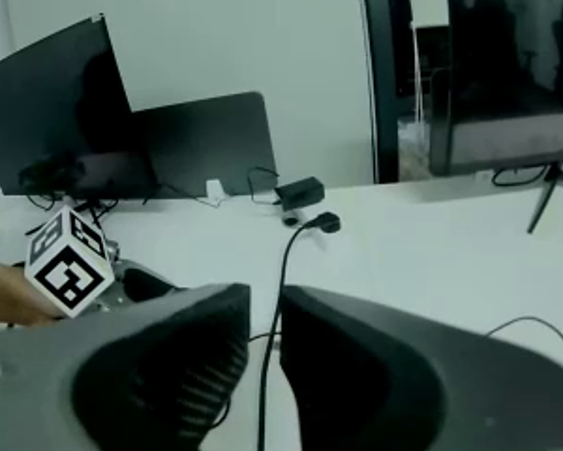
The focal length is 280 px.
What's nearer the camera in this picture, pixel (182, 93) or pixel (113, 267)?
pixel (113, 267)

What's nearer the camera in this picture, pixel (351, 164) or pixel (387, 57)?
pixel (387, 57)

What's nearer the camera in this picture, pixel (402, 335) or pixel (254, 305)?
pixel (402, 335)

What's the depth of pixel (152, 51) in this frame? Measure in cm.
67.8

Can you estimate how far pixel (351, 164) is from pixel (182, 93)? Measure in cm.
55.8

How far is pixel (402, 335) away from pixel (152, 51)? Measure in cm.
90.6

Say how far pixel (254, 305) is from pixel (113, 267). Measure in cm.
19.9

